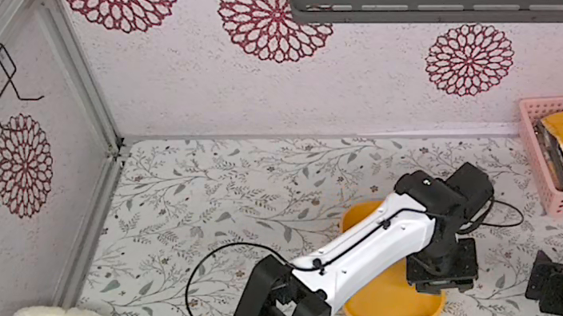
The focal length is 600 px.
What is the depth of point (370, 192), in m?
1.156
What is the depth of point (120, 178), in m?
1.199
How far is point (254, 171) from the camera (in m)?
1.195
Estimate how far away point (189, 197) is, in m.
1.150
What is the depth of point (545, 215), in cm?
111.4
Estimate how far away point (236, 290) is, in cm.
101.5
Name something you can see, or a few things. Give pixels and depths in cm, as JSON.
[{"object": "pink plastic basket", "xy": [557, 201], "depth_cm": 107.0}]
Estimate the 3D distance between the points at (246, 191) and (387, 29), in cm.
40.7
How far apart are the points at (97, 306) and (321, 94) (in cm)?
56.8
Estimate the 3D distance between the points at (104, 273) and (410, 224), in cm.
63.8
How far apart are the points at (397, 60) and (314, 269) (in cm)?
65.1
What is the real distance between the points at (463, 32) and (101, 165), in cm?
79.9
